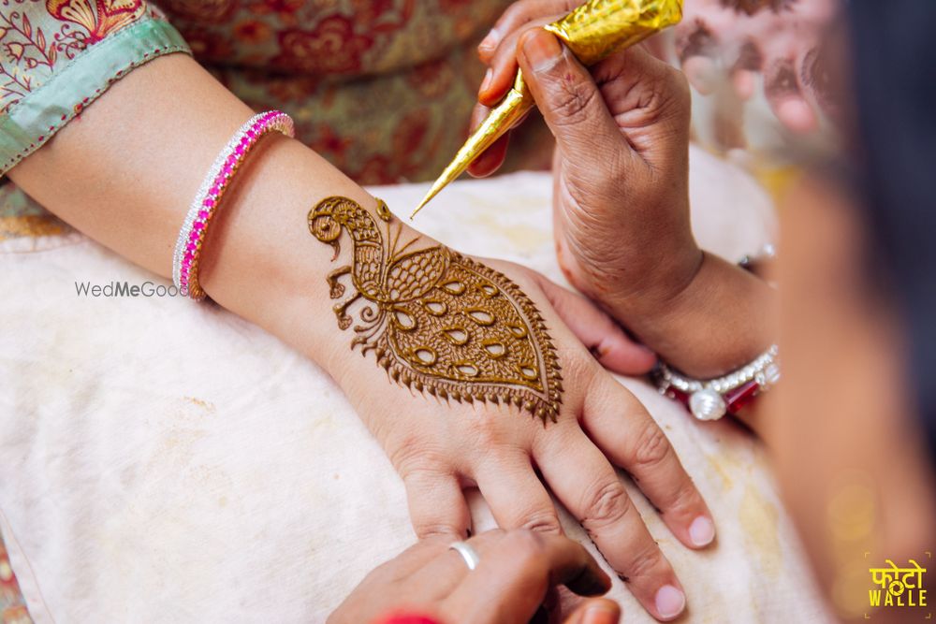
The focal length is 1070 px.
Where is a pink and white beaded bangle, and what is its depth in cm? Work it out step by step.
Pixel: (215, 193)
Edges: (172, 281), (270, 110)
Span in pixels = √((270 − 172)² + (281 − 110)²) = 197 px
Actual span ≈ 6.3 cm
Depth = focal length × actual span / span in pixels = 1070 × 6.3 / 197 = 34.2 cm
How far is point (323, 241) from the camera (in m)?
0.350
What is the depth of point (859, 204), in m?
0.213
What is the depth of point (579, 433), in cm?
34.0
